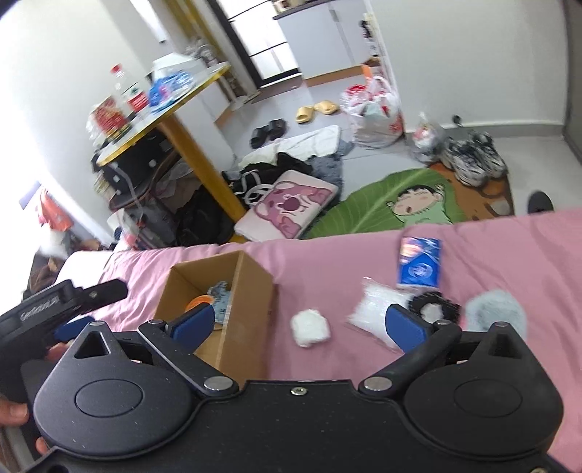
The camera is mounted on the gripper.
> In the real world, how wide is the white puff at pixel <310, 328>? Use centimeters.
4.6 cm or so.
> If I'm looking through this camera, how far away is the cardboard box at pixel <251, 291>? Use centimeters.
Roughly 32.8 cm from the viewpoint.
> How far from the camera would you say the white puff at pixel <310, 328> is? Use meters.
That's 0.311 m.
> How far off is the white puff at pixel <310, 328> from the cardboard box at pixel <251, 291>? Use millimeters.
Just about 85 mm.
